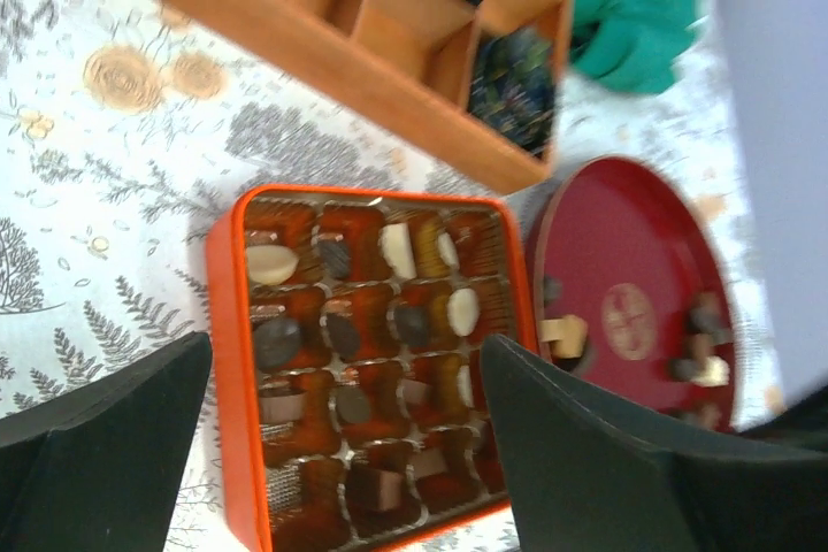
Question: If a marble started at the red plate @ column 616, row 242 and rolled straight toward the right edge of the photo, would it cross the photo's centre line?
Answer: no

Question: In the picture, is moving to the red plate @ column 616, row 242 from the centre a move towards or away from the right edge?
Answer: towards

